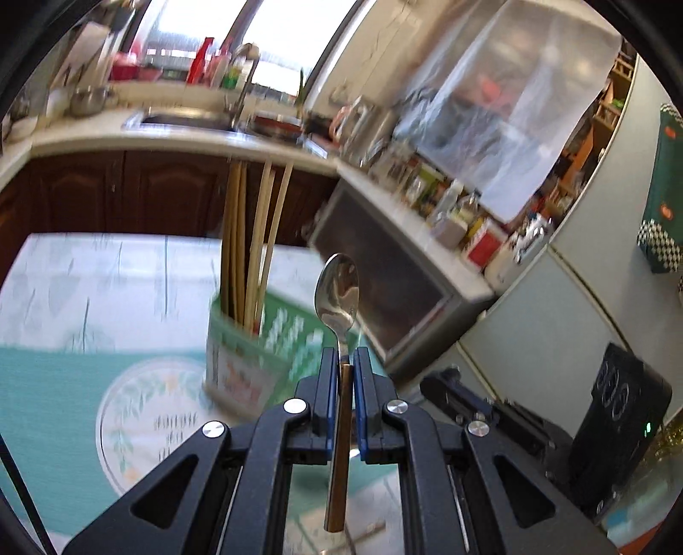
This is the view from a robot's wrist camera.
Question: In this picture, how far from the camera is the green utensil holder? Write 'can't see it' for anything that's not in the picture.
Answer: about 7.6 inches

